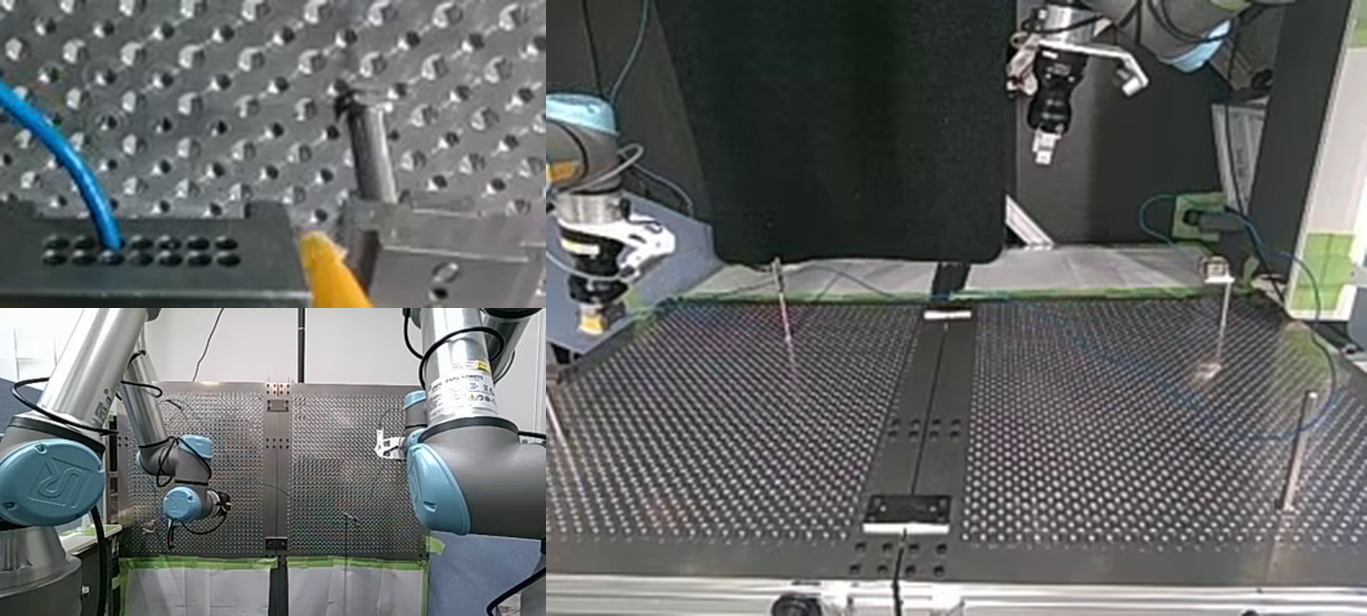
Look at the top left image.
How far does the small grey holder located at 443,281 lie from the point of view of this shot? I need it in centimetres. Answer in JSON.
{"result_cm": 21.6}
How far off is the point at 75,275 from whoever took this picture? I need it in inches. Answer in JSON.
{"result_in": 4.4}
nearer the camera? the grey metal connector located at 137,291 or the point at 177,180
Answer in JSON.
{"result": "grey metal connector located at 137,291"}
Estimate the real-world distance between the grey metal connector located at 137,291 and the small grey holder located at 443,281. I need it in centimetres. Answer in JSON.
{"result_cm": 11.9}
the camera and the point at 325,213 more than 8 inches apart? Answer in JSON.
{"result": true}
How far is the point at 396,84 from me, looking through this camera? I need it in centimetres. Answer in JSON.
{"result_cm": 32.5}
